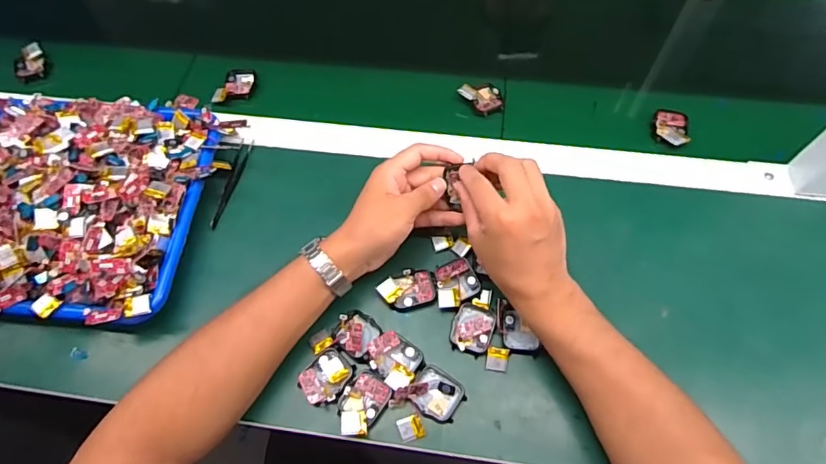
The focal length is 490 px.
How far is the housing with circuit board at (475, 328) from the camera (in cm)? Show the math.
Endpoints: (476, 305), (462, 351)
Actual size ≈ 4.6 cm
Size in the image = √((476 − 462)² + (351 − 305)²) = 48 px
Distance = focal length × actual size ÷ size in the image = 490 × 4.6 ÷ 48 = 47.0 cm
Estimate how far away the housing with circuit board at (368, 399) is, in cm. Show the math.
Endpoints: (380, 377), (341, 434)
Actual size ≈ 6.1 cm
Size in the image = √((380 − 341)² + (434 − 377)²) = 69 px
Distance = focal length × actual size ÷ size in the image = 490 × 6.1 ÷ 69 = 43.3 cm
